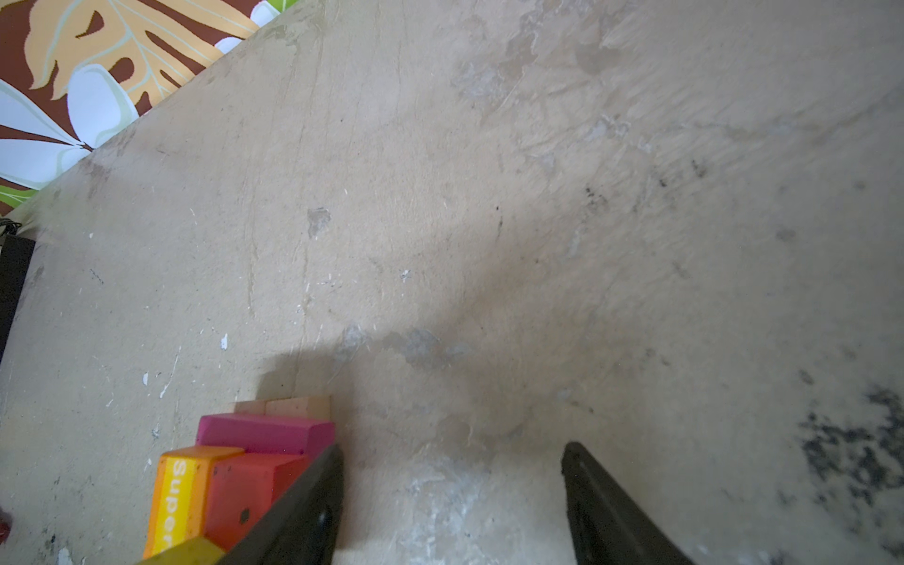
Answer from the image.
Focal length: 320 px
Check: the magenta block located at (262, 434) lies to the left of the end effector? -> yes
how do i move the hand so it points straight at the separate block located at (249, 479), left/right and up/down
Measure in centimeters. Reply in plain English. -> To aim the arm at the separate block located at (249, 479), jog it 6.4 centimeters to the left and 1.1 centimeters down.
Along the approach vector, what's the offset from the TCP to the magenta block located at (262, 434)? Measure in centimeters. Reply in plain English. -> Only counting the approach direction, the magenta block located at (262, 434) is forward of the fingertip plane by 2.3 centimeters.
